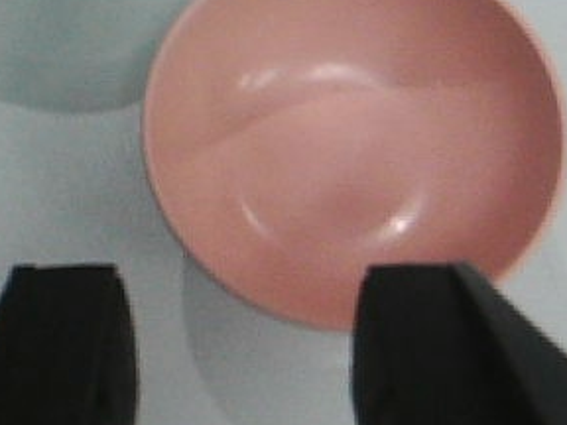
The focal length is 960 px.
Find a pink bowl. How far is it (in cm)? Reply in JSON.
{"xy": [355, 109], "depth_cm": 35.3}
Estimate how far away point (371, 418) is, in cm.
9.9
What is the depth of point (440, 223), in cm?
33.3
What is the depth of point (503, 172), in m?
0.33
